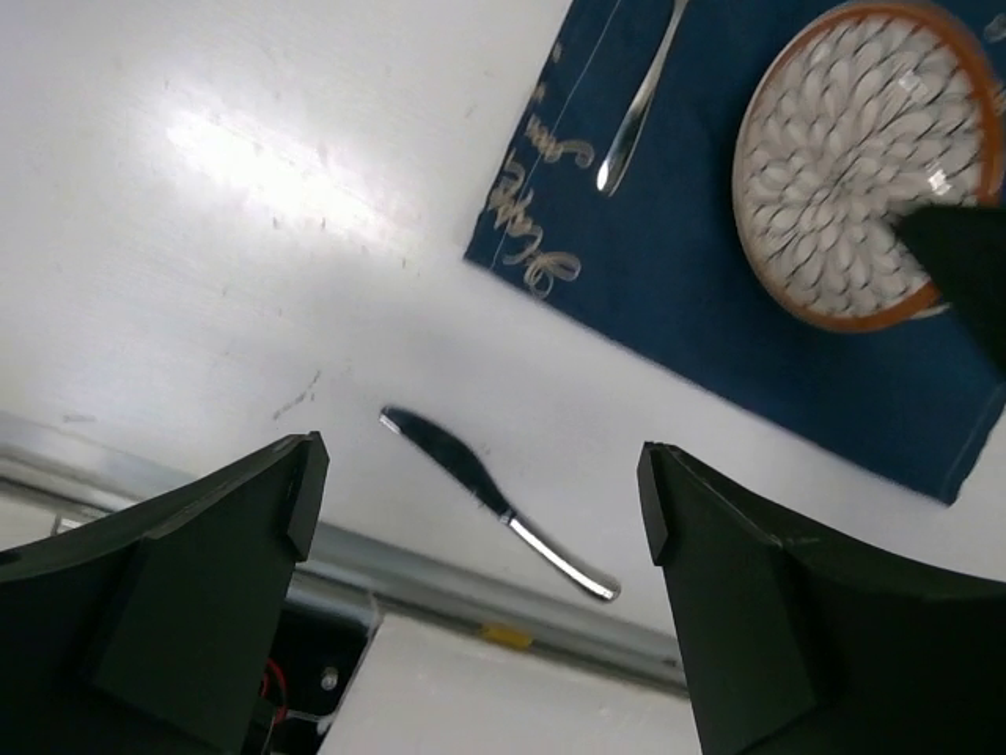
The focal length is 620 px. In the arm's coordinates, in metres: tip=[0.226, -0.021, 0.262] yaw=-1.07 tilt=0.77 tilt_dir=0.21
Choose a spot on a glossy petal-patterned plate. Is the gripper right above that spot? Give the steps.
Glossy petal-patterned plate: pixel (871, 118)
Spot straight below the gripper: (390, 350)
Offset right in the image ≈ 0.328 m
Offset up in the image ≈ 0.157 m
Image right, in the arm's axes = (cos(yaw), sin(yaw)) = (cos(-1.07), sin(-1.07)) = (0.480, -0.877)
Image up, in the arm's axes = (-sin(yaw), cos(yaw)) = (0.877, 0.480)
Move = offset right · image right + offset up · image up = 0.328 · (0.480, -0.877) + 0.157 · (0.877, 0.480) = (0.295, -0.212) m
Goal = tip + move = (0.226, -0.021) + (0.295, -0.212) = (0.521, -0.233) m
Length of the move = √(0.295² + (-0.212)²) = 0.363 m
Lined up (within 0.02 m)? 0.363 ≥ 0.02, so no
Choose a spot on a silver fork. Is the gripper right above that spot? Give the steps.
Silver fork: pixel (616, 161)
Spot straight below the gripper: (390, 350)
Offset right in the image ≈ 0.143 m
Offset up in the image ≈ 0.120 m
Image right, in the arm's axes = (cos(yaw), sin(yaw)) = (cos(-1.07), sin(-1.07)) = (0.480, -0.877)
Image up, in the arm's axes = (-sin(yaw), cos(yaw)) = (0.877, 0.480)
Move = offset right · image right + offset up · image up = 0.143 · (0.480, -0.877) + 0.120 · (0.877, 0.480) = (0.174, -0.068) m
Goal = tip + move = (0.226, -0.021) + (0.174, -0.068) = (0.400, -0.089) m
Length of the move = √(0.174² + (-0.068)²) = 0.187 m
Lined up (within 0.02 m)? 0.187 ≥ 0.02, so no
